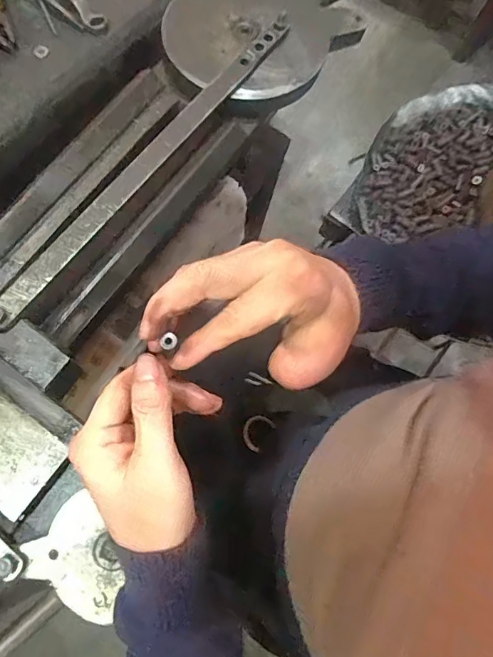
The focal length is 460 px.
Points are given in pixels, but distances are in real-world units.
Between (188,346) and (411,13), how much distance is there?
203.4 centimetres

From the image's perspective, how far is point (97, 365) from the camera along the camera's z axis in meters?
0.532

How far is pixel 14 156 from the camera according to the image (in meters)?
0.514

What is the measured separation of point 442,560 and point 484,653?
0.042m

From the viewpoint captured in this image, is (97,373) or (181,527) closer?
(181,527)

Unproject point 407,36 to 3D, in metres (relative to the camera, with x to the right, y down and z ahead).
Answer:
(0.563, -1.091, 1.838)

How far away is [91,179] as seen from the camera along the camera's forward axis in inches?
19.11

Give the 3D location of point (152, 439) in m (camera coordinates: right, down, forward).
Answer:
(-0.052, 0.057, 0.230)

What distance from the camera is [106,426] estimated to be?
0.236 metres

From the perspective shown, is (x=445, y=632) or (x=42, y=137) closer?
(x=445, y=632)

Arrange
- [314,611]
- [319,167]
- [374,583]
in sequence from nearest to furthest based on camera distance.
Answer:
[374,583] → [314,611] → [319,167]

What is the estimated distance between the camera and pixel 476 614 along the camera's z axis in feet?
0.673

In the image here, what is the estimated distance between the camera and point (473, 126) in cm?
70.7

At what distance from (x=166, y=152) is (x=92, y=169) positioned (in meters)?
0.092

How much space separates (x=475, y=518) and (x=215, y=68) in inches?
19.14

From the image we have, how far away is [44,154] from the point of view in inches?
21.01

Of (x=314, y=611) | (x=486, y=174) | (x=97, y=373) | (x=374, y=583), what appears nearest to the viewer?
(x=374, y=583)

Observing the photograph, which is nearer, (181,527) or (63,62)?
(181,527)

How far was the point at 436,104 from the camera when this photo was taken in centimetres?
73.3

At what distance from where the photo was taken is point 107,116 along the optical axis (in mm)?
498

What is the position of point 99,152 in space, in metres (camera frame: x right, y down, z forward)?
(-0.171, -0.198, 0.493)

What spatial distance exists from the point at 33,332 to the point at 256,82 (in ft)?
1.195

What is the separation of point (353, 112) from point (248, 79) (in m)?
1.217
